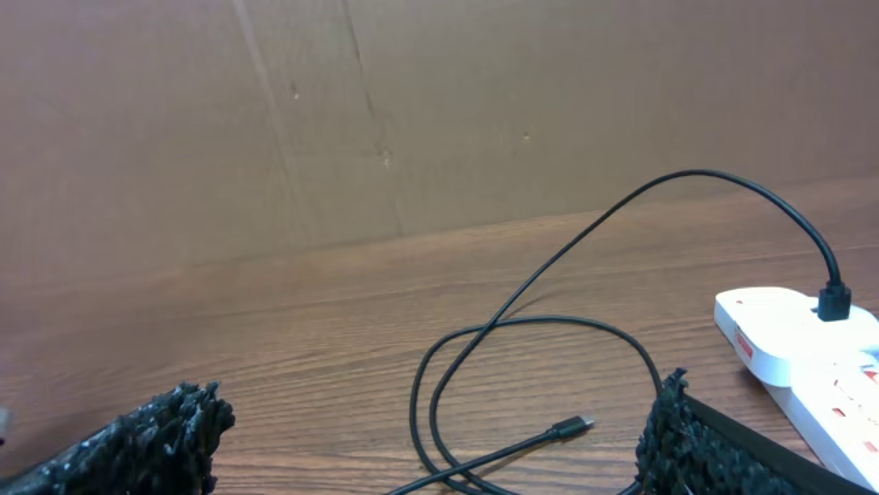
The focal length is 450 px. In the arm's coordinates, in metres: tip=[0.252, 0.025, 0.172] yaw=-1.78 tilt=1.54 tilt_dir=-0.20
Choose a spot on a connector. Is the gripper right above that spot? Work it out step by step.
Connector: at (834, 296)
Where the gripper would land: below the image
Offset right in the image ~ 0.212 m
Offset up in the image ~ 0.149 m
Image right, in the arm's axes = (cos(yaw), sin(yaw)) = (cos(-1.78), sin(-1.78)) = (-0.208, -0.978)
Image up, in the arm's axes = (-sin(yaw), cos(yaw)) = (0.978, -0.208)
Move = offset right * image right + offset up * image up = 0.212 * (-0.208, -0.978) + 0.149 * (0.978, -0.208) = (0.102, -0.238) m
Goal = tip + move = (0.252, 0.025) + (0.102, -0.238) = (0.354, -0.213) m
Distance to move = sqrt(0.102**2 + (-0.238)**2) = 0.259 m
Lined up (within 0.02 m)? 0.259 >= 0.02, so no
